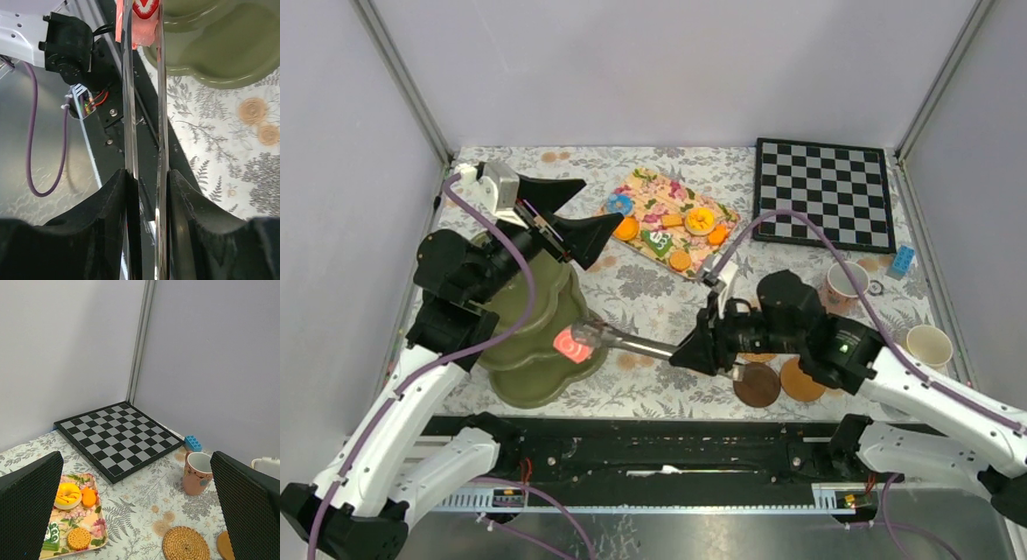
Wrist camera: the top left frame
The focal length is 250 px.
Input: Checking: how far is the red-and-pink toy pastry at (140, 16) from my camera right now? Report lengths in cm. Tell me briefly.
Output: The red-and-pink toy pastry at (140, 16) sits 17.1 cm from the camera.
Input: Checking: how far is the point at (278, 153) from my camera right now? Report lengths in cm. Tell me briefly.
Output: The point at (278, 153) sits 31.6 cm from the camera.
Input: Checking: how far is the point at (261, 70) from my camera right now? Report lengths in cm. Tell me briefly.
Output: The point at (261, 70) sits 34.5 cm from the camera.
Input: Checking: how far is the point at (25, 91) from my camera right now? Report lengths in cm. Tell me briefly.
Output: The point at (25, 91) sits 64.7 cm from the camera.
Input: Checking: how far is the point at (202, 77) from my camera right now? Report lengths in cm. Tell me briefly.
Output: The point at (202, 77) sits 38.6 cm from the camera.
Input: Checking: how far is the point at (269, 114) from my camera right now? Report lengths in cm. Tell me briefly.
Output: The point at (269, 114) sits 33.4 cm from the camera.
